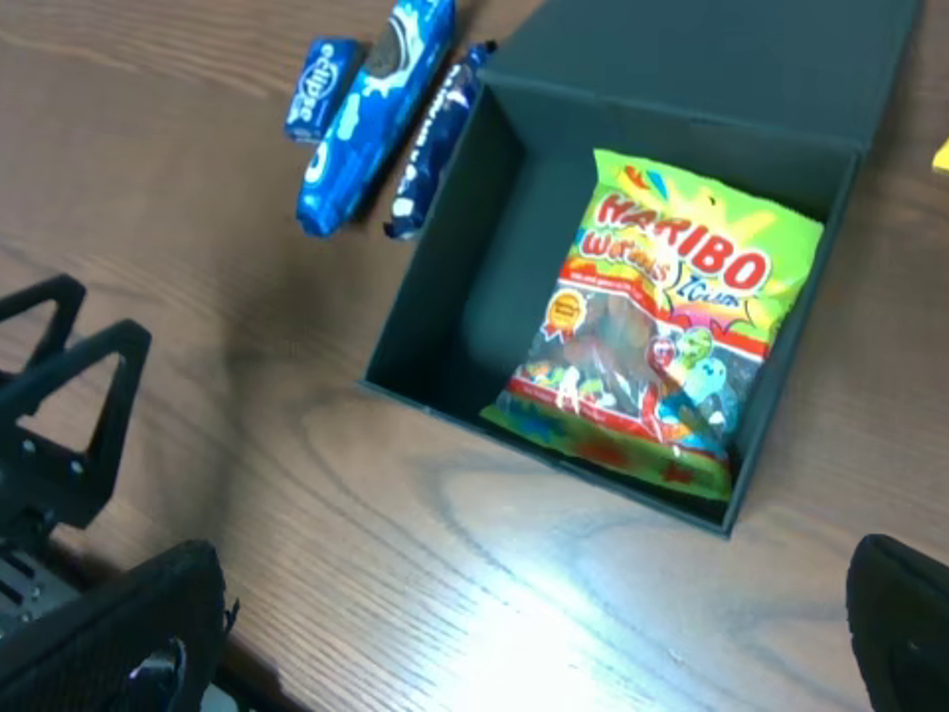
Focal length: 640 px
Camera's view: is leftward or rightward the way to push the blue packet at <402, 62> so it ends up touching the lid at <779, 62>?
rightward
If the lid at <779, 62> and the blue packet at <402, 62> were packed in a box in reverse order from how the photo shows them, which side would the lid at <779, 62> be on, right or left?
left
